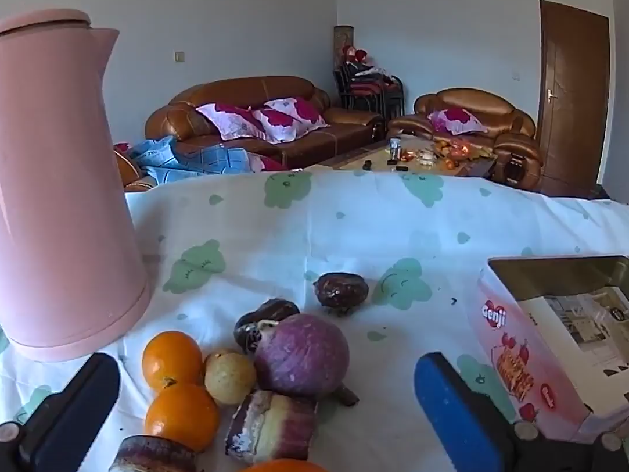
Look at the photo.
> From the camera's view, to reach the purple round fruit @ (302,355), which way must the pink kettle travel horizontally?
Right.
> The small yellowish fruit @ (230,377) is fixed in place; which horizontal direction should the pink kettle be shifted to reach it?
Right.
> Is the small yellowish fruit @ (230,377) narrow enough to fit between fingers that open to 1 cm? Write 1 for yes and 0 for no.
0
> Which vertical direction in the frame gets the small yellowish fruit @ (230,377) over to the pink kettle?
Up.
